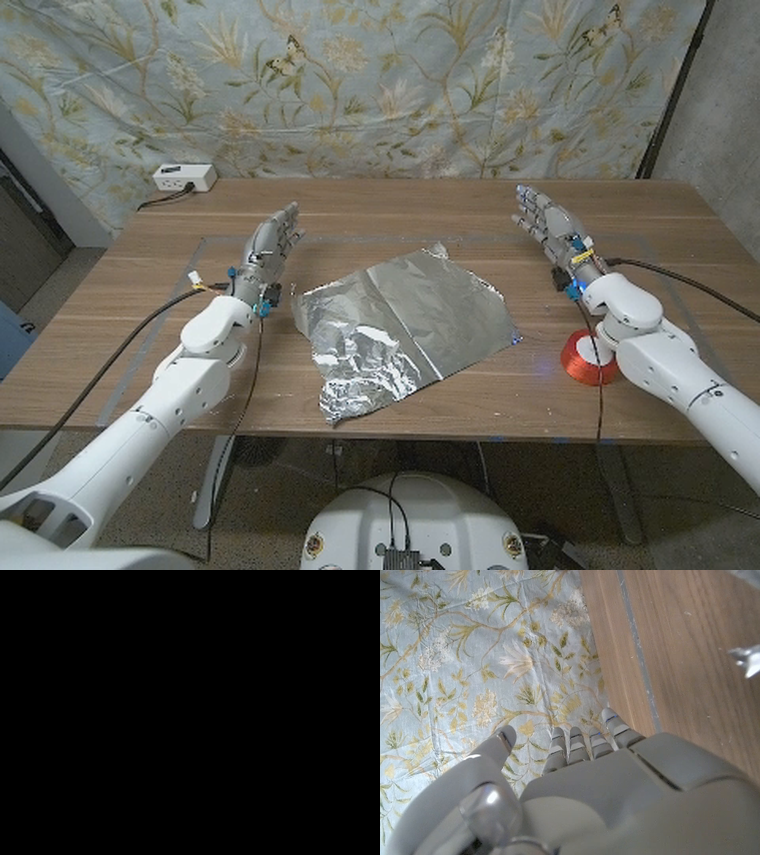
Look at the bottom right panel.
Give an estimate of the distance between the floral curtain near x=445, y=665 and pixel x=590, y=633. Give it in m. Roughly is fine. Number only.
0.44
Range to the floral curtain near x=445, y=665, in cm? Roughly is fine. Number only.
49
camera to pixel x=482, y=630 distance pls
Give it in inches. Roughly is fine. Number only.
20
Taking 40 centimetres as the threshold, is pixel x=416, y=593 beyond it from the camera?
yes
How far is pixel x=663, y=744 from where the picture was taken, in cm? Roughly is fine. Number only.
8
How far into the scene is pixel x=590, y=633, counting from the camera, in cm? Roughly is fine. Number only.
54
